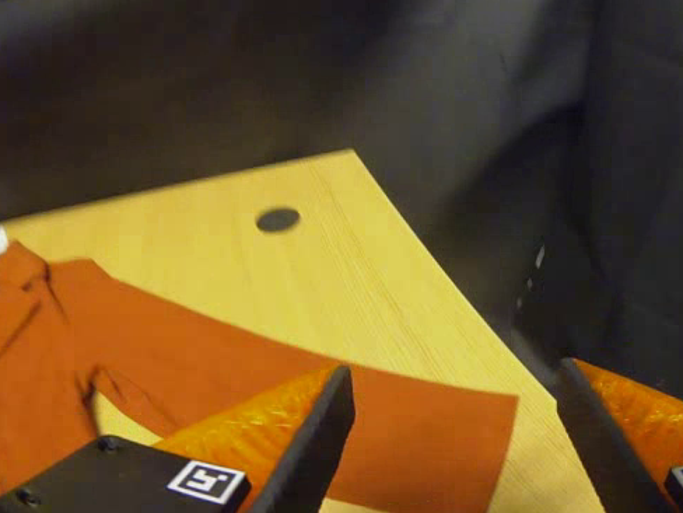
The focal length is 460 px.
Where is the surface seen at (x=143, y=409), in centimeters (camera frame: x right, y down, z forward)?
(-15.8, 13.8, 30.4)

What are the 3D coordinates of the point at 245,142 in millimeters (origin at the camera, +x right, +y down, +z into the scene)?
(-126, -155, 543)

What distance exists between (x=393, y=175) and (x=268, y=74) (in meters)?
0.223

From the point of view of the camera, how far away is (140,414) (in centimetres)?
30.0

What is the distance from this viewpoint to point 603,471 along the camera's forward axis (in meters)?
0.082

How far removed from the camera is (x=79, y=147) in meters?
0.513

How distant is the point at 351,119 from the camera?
0.537m

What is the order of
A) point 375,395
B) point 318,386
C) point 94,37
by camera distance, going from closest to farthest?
1. point 318,386
2. point 375,395
3. point 94,37

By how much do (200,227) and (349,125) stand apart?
23.2cm

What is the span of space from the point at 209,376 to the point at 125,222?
0.963 ft

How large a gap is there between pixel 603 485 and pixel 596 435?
1.6cm

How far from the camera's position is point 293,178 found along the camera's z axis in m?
0.541

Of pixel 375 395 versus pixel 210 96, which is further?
pixel 210 96

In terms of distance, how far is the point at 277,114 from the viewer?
20.63 inches

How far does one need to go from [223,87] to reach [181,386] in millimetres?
379

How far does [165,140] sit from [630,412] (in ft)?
1.879

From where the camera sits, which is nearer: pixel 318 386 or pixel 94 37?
pixel 318 386

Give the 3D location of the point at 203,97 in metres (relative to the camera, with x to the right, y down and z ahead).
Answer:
(-0.179, -0.207, 0.505)

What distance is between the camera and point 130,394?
0.317 metres

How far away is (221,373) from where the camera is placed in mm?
335

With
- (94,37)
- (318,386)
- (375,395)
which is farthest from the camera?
(94,37)

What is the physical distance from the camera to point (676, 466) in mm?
63
